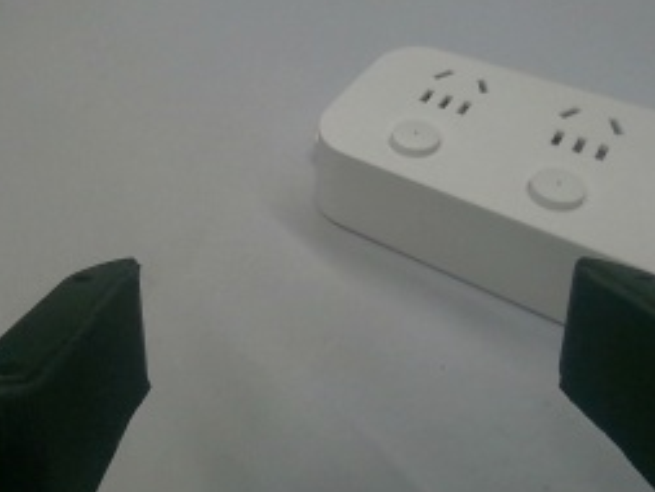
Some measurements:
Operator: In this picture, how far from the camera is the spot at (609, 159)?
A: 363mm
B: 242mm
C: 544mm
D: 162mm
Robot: D
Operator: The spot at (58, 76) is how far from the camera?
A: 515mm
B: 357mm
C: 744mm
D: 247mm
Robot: D
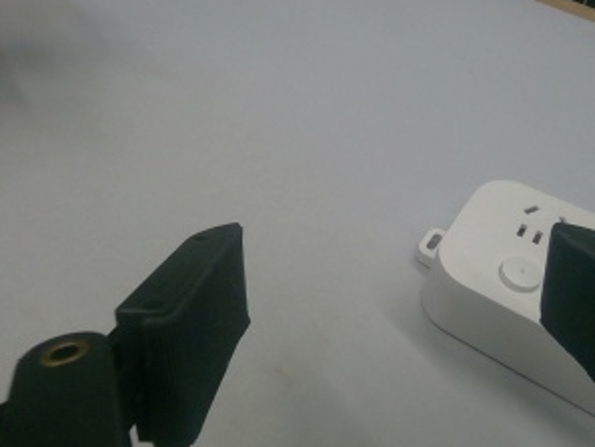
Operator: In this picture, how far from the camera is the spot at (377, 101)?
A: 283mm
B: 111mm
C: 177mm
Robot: A
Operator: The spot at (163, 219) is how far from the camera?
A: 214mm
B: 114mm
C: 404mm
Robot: A
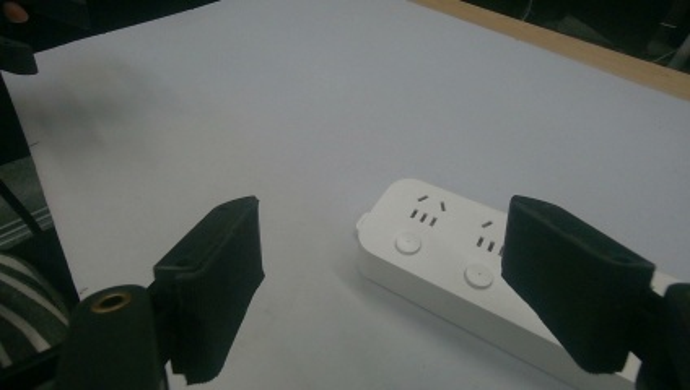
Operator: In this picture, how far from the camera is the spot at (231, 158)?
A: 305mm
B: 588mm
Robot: A
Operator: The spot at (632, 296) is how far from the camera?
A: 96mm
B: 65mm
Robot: B
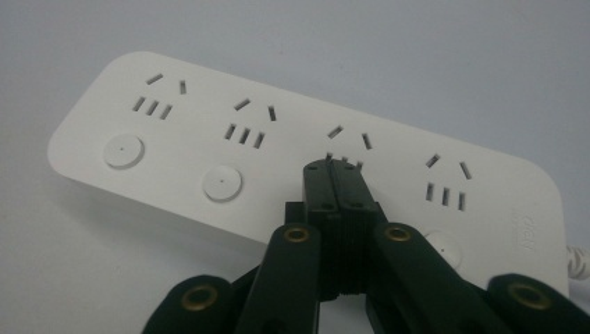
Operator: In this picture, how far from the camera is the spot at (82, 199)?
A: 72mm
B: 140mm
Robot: B
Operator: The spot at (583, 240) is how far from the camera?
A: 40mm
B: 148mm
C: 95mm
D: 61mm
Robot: B
